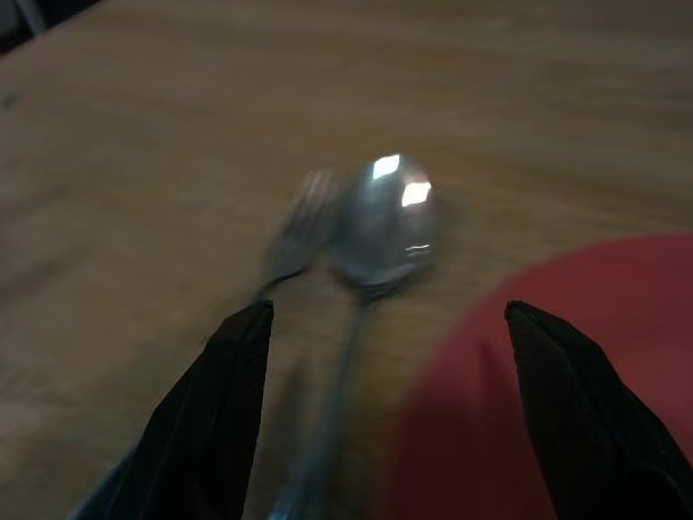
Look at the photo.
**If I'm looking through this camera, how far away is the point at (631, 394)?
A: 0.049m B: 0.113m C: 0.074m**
C

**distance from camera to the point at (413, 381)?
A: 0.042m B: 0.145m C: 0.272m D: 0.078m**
B

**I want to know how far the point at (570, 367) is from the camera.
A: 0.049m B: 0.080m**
B

